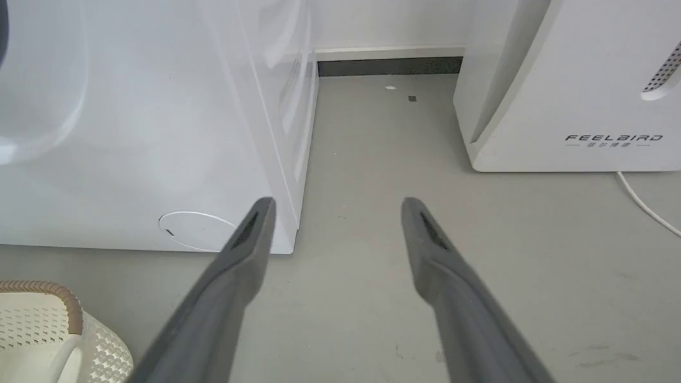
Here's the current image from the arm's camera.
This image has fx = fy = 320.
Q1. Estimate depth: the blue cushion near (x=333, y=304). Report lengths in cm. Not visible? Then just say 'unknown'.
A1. unknown

Q2. The surface at (x=402, y=155) further away than the surface at (x=131, y=359)? Return a boolean.
A2. true

